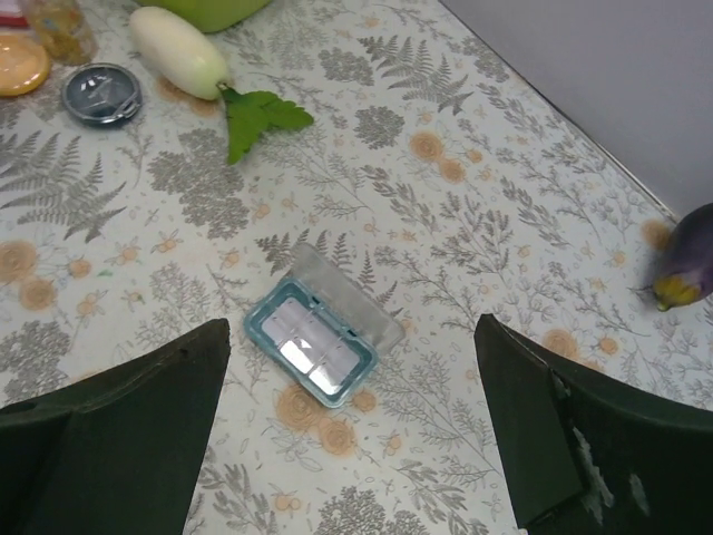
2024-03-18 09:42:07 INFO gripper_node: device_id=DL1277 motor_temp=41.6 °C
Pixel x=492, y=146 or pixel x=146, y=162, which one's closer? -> Pixel x=146, y=162
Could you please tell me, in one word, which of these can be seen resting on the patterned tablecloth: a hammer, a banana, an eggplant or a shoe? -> Eggplant
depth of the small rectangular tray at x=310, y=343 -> 401 millimetres
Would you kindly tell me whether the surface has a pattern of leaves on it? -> Yes, the surface is decorated with a leaf pattern.
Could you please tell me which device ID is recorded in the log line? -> The device ID recorded in the log line is DL1277.
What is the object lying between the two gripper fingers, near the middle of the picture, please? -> A small blue-rimmed rectangular case, open
